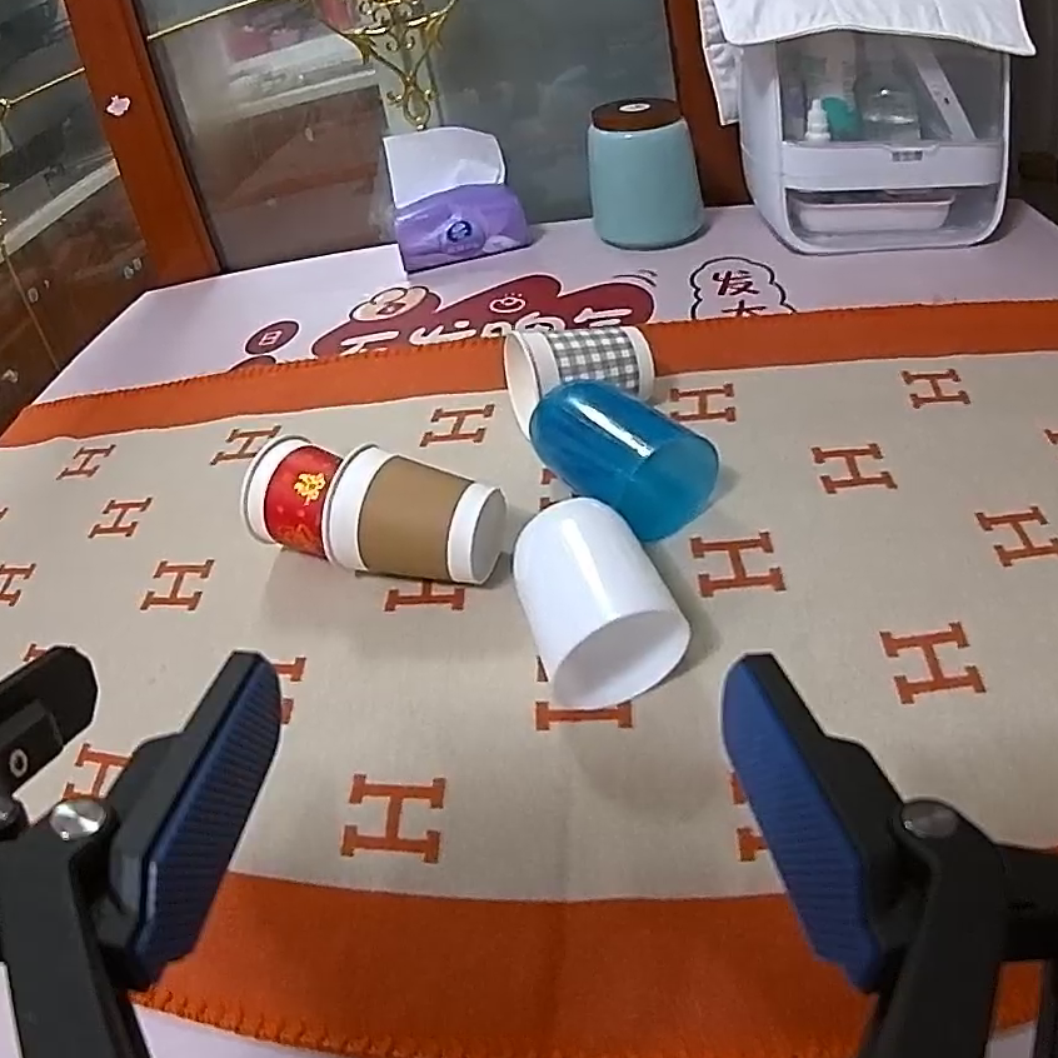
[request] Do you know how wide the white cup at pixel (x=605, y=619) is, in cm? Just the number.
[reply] 6.3
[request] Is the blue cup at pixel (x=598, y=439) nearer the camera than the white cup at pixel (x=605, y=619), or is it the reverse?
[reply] white cup
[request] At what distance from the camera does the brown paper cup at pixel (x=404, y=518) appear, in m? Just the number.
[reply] 0.399
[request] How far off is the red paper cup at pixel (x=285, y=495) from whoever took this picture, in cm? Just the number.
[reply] 42.5
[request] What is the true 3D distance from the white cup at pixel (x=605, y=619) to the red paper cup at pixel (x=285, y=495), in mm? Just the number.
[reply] 207
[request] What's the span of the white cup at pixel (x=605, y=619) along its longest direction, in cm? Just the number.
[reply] 10.0
